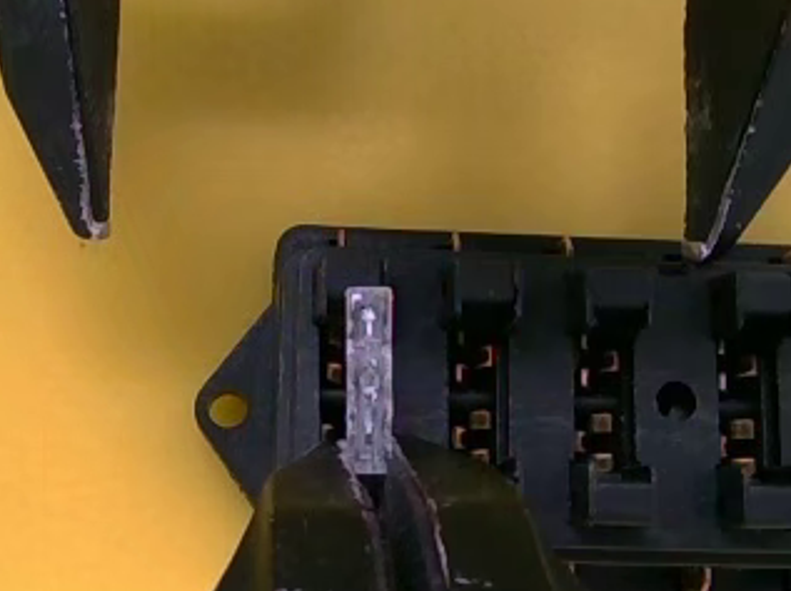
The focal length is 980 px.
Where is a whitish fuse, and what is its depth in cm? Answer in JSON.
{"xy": [368, 375], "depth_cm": 10.3}
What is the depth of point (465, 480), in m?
0.090
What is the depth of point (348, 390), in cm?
10.4
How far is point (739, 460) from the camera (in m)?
0.104
